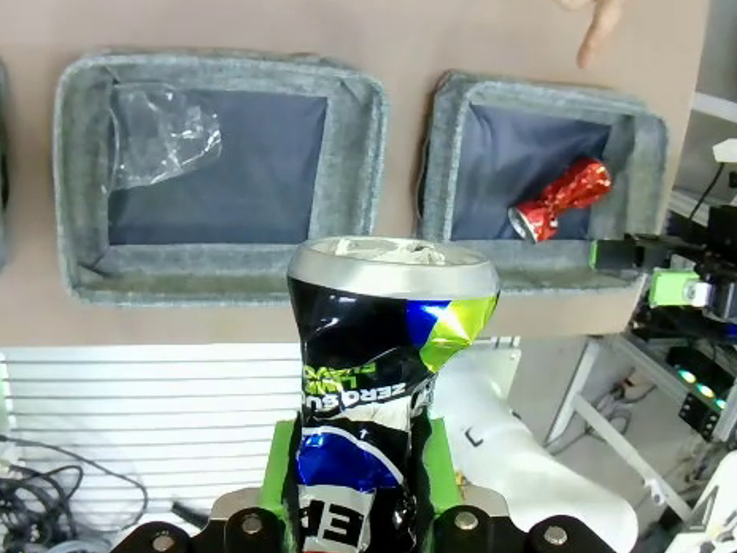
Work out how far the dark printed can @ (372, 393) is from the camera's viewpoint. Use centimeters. 12.4
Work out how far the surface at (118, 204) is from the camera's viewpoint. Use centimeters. 52.1
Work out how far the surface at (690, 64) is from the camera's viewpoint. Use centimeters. 68.3
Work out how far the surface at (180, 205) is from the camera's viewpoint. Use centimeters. 54.5
